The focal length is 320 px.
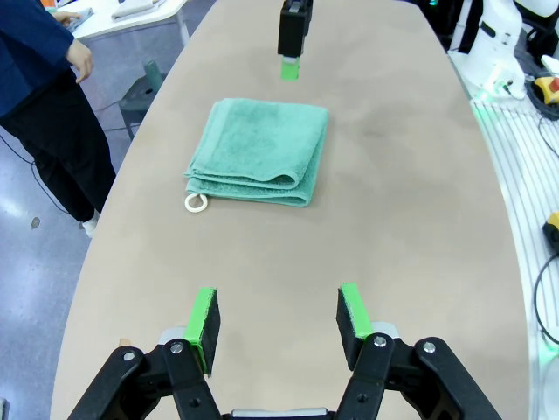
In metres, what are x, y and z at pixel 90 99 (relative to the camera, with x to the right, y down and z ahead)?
(-1.469, -0.914, 2.060)

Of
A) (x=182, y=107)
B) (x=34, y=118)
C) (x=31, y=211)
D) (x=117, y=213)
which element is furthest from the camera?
(x=31, y=211)

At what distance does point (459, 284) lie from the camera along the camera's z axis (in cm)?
33.5

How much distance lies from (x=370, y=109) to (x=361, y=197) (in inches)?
6.94

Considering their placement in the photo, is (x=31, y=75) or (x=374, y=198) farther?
(x=31, y=75)

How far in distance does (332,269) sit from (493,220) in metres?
0.245

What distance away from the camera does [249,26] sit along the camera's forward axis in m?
0.665

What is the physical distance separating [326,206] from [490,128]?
1.844ft

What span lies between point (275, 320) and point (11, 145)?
9.260 ft

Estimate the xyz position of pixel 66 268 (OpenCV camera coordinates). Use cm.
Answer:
(-109.1, 26.7, 136.9)

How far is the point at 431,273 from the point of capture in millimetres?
346

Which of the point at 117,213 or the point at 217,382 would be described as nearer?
the point at 217,382

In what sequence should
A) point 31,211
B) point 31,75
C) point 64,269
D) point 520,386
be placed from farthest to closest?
point 31,211
point 64,269
point 31,75
point 520,386

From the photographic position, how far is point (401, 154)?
43.6 cm

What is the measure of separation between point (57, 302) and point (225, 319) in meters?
1.440

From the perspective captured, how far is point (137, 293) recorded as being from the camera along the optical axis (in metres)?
0.360

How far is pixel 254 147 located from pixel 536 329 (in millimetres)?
585

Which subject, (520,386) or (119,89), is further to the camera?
(119,89)

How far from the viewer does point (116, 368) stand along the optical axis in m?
0.082

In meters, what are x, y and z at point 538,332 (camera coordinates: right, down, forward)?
(0.465, 0.208, 0.400)

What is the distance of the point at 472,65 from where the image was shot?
696mm

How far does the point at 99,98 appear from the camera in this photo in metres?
2.042

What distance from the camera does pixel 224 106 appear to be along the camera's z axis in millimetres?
501
